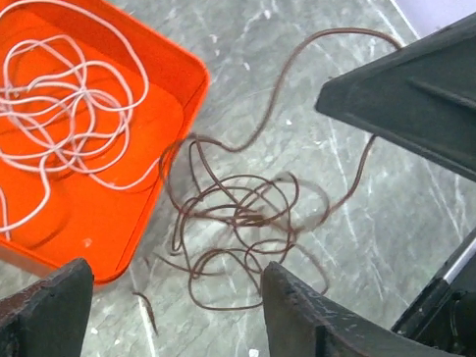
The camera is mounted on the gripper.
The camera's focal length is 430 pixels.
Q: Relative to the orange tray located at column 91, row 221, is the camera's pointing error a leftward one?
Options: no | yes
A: no
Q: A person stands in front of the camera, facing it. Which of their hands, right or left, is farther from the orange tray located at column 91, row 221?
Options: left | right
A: left
